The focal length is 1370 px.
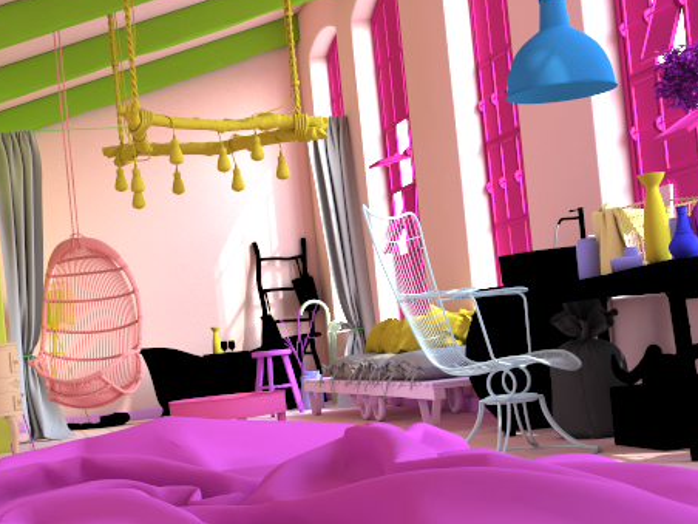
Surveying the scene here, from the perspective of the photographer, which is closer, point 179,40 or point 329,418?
point 329,418

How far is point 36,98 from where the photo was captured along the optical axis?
13887mm

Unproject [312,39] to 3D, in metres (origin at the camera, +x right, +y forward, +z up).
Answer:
(-0.38, 14.11, 2.27)

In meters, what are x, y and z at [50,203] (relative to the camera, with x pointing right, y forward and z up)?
(-3.09, 14.07, 0.61)

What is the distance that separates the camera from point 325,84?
47.2 feet

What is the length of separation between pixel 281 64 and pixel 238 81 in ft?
1.68

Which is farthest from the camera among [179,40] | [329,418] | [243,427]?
[179,40]

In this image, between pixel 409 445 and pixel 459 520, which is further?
pixel 409 445

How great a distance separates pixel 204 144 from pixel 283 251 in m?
4.13

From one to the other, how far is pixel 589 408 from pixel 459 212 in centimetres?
338

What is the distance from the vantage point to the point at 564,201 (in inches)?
326

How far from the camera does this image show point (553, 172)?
8384 millimetres

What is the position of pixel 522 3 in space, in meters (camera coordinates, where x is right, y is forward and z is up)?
(1.08, 8.65, 1.60)

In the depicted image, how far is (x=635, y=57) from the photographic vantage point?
7713 millimetres

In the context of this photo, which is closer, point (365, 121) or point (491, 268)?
point (491, 268)

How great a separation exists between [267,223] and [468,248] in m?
4.92

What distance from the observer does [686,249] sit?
566 cm

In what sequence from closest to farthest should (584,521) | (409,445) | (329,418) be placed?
(584,521) → (409,445) → (329,418)

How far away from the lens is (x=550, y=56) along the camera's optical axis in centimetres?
642

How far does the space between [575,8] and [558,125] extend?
2.37 feet

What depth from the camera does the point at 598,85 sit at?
22.2 ft

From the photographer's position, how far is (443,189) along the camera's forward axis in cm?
1043

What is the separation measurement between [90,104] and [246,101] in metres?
1.67
